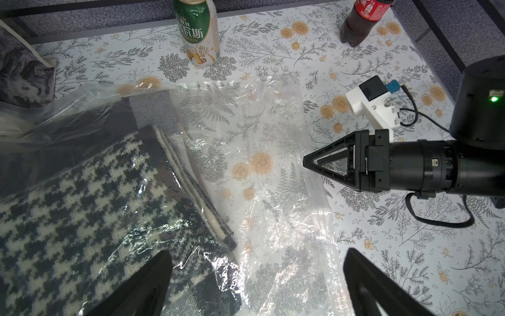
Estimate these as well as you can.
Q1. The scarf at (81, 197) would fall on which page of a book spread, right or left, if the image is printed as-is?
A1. left

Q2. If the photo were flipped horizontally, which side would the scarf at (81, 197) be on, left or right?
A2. right

